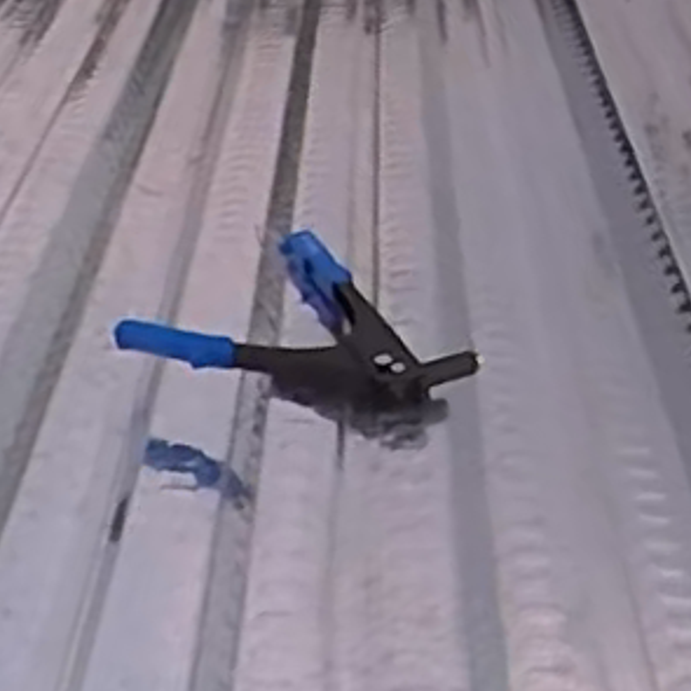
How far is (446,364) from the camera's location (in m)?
0.927

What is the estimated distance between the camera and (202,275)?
1180 mm

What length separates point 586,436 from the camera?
3.272 ft

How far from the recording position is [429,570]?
79.1 cm

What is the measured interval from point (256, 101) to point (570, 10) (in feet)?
1.888

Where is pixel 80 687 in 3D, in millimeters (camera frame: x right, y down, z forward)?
(-154, 199, 765)

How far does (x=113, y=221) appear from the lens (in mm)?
1272

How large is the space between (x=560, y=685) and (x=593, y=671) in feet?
0.070

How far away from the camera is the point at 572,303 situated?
1.180 meters

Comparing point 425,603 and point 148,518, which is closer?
point 425,603

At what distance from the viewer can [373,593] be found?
2.504 ft

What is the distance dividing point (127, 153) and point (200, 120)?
0.459ft

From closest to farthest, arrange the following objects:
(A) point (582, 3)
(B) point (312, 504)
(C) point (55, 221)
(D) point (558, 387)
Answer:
1. (B) point (312, 504)
2. (D) point (558, 387)
3. (C) point (55, 221)
4. (A) point (582, 3)

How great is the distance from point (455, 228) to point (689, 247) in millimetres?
221

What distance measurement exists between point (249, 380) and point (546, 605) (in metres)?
0.302

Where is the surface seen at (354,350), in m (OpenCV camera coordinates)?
(0.006, 0.003, 0.966)

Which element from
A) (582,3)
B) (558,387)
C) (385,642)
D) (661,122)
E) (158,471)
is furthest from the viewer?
(582,3)

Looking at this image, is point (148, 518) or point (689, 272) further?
point (689, 272)

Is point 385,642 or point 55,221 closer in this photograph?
point 385,642

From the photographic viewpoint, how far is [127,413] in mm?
1006

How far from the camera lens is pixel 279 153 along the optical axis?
1.379 meters

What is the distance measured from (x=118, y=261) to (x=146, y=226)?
75 millimetres

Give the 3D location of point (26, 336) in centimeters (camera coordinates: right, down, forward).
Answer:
(-25.1, -0.8, 103.1)
